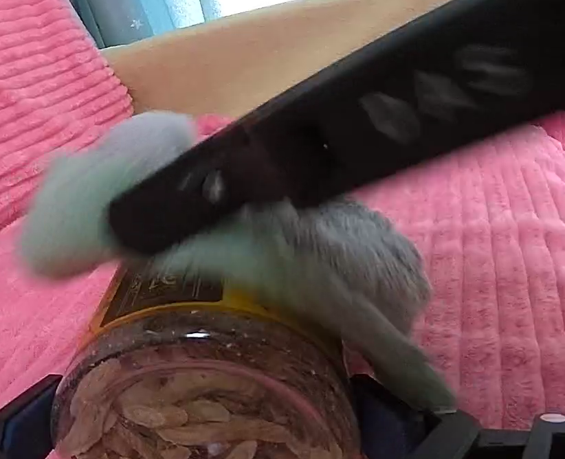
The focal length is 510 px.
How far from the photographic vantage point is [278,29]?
66.1cm

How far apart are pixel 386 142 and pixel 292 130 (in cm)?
1.6

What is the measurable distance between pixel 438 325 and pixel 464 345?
1.9cm

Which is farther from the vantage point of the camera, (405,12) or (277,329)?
(405,12)

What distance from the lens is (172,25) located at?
81.7cm

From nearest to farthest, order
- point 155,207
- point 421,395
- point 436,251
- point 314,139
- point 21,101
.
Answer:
point 314,139 → point 421,395 → point 155,207 → point 436,251 → point 21,101

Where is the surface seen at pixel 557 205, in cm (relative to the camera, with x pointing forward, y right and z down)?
(32.2, 19.3, -2.0)

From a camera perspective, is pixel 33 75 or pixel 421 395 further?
pixel 33 75

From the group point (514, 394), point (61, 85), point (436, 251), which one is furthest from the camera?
point (61, 85)

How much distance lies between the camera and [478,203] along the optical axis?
13.15 inches

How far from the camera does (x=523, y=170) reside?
1.254ft

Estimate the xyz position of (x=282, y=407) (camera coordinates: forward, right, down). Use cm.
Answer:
(10.0, 0.1, 3.6)

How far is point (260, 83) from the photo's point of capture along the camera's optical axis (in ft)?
2.286

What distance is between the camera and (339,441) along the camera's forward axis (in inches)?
4.04

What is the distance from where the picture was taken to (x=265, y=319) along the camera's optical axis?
0.111 m

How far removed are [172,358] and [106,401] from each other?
0.060ft

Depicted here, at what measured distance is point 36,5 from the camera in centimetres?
60.6

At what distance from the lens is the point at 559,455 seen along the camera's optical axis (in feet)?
0.267

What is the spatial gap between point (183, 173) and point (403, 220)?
0.232 m

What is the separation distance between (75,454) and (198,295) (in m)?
0.047

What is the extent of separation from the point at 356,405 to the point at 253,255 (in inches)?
1.68

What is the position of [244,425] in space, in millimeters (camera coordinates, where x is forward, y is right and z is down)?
(99, -7, 40)

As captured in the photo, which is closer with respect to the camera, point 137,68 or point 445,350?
point 445,350
